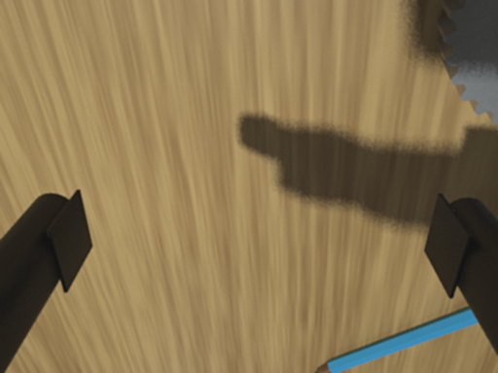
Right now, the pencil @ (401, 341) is 15.2 cm from the gripper tips.
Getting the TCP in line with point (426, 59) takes 5.5 cm right and 1.9 cm up.
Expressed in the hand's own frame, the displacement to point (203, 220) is 2.5 cm left, 6.3 cm down and 9.2 cm forward.
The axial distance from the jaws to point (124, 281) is 10.7 cm.
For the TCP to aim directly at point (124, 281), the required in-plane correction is 7.5 cm left and 11.5 cm down.
